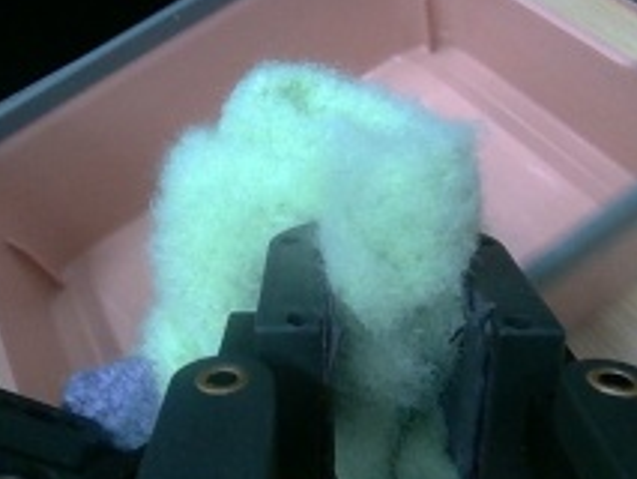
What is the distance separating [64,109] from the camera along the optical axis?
277 millimetres

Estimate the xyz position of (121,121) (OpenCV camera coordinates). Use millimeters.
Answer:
(-89, -53, 293)

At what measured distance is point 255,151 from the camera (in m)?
0.092

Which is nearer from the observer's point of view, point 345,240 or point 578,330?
point 345,240

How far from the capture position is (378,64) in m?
0.348

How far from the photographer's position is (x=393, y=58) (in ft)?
1.147

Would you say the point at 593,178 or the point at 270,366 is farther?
the point at 593,178

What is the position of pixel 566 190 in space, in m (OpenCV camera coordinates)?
(0.107, -0.021, 0.281)

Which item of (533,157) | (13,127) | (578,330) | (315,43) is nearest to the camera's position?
(578,330)

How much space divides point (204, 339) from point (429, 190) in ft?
0.120

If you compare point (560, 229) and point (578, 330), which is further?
point (560, 229)

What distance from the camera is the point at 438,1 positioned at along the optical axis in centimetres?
32.7

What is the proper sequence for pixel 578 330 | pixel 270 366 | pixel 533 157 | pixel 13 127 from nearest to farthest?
pixel 270 366, pixel 578 330, pixel 13 127, pixel 533 157

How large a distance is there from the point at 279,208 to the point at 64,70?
0.726ft

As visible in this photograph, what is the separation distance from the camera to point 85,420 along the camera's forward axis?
101 millimetres

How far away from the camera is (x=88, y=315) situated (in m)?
0.306

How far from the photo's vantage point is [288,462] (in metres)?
0.075

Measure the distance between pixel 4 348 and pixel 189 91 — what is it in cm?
13.7

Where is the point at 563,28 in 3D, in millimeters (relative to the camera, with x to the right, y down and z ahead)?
(101, -87, 269)

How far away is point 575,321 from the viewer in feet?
0.799

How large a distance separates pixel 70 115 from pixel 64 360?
0.108m

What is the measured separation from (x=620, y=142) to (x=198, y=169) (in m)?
0.233
